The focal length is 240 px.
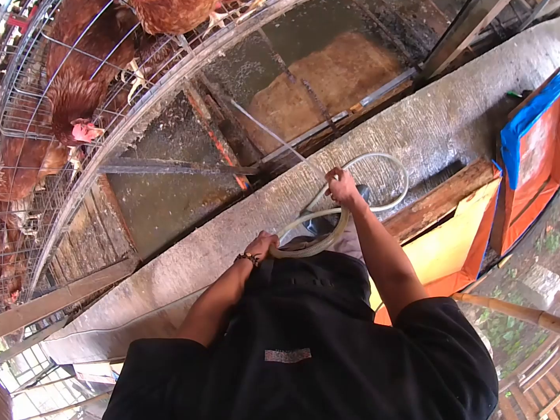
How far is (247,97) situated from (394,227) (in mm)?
1449

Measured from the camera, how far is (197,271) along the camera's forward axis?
1548 mm

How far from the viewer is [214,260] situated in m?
1.513

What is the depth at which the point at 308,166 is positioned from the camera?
51.04 inches

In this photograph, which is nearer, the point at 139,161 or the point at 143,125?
the point at 139,161

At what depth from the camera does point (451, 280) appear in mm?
1603

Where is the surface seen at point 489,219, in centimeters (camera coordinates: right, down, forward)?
(125.8, 7.9, 104.6)

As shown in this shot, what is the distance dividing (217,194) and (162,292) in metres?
0.911

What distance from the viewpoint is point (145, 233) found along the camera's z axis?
1781 mm

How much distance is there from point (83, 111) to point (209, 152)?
51.23 inches

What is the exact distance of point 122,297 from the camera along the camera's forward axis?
1.739 m

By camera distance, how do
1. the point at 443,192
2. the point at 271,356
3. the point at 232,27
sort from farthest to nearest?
the point at 443,192 → the point at 232,27 → the point at 271,356

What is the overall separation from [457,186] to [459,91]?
64.9 centimetres

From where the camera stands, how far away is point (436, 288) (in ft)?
5.380

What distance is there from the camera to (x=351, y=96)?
157.5cm

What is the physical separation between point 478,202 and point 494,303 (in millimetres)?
551

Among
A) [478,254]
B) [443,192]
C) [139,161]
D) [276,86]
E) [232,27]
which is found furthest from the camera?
[276,86]

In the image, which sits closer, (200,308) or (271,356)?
(271,356)

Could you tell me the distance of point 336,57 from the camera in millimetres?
1562

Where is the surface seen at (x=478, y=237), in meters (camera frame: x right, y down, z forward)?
(1.312, 0.202, 1.194)

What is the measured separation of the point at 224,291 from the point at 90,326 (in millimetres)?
2982

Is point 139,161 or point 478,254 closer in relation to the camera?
point 139,161

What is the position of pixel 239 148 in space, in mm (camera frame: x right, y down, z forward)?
(-311, -468, 1792)
